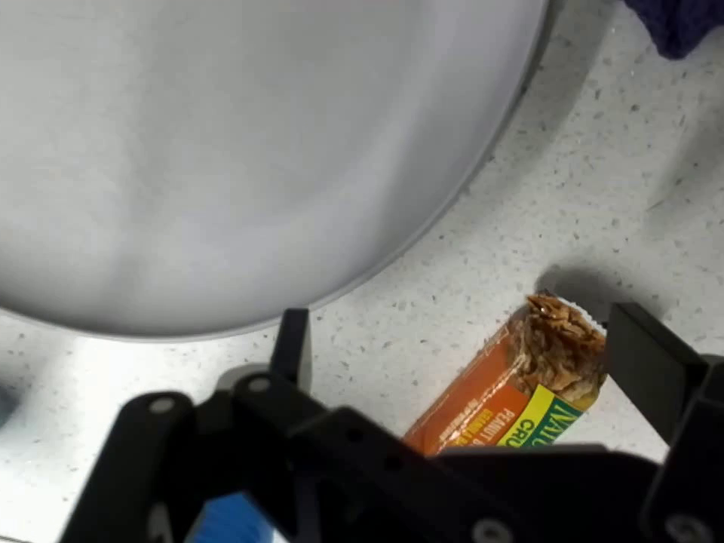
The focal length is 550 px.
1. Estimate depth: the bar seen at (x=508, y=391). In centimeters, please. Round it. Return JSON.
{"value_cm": 20}
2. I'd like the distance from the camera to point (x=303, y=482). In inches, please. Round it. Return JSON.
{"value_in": 4}
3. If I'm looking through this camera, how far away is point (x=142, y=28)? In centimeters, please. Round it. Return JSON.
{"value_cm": 18}
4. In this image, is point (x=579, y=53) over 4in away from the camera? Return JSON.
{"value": true}
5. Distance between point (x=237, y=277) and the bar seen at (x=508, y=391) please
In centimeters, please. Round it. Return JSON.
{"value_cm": 11}
